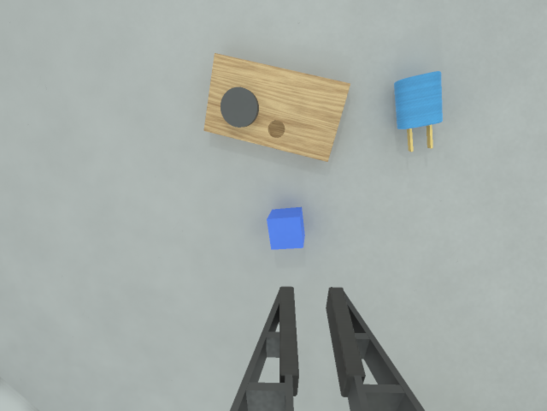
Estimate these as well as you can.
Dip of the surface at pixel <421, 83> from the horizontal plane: 0 degrees
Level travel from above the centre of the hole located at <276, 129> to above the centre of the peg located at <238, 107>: 0.031 meters
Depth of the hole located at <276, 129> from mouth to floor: 0.008 meters
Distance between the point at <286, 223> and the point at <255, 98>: 0.095 meters
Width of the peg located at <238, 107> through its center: 0.028 meters
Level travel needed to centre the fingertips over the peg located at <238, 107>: 0.108 meters
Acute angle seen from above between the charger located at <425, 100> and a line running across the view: 79 degrees
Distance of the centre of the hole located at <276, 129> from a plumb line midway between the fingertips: 0.082 meters
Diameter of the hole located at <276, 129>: 0.013 meters
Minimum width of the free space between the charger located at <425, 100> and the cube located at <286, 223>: 0.090 meters
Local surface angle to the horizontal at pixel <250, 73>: 0 degrees
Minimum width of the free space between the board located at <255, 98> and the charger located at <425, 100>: 0.029 meters
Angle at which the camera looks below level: 71 degrees
